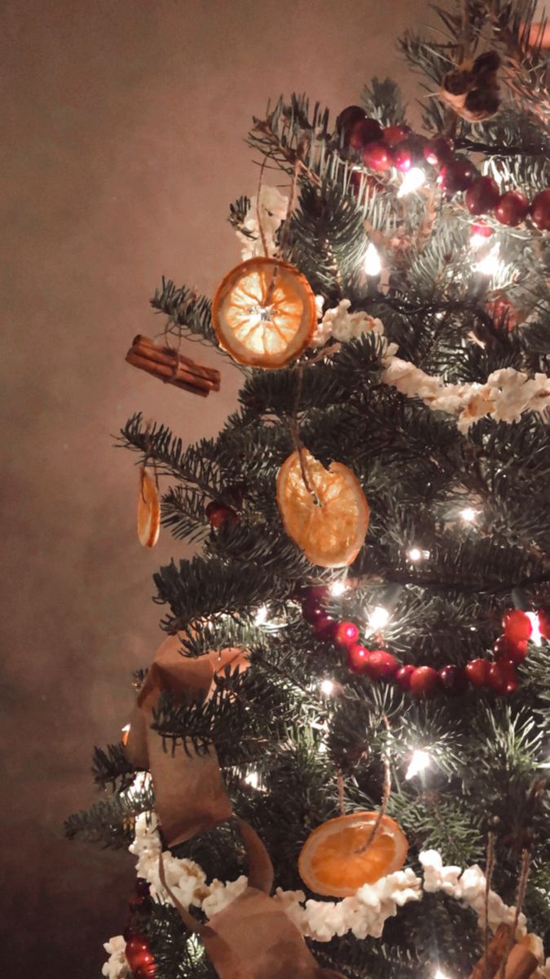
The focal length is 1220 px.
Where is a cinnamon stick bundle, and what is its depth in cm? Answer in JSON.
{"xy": [172, 367], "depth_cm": 89.6}
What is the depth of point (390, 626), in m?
0.834
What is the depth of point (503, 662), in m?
0.763
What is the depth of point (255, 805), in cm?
86.9
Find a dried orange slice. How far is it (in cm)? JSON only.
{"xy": [322, 509], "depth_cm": 76.3}
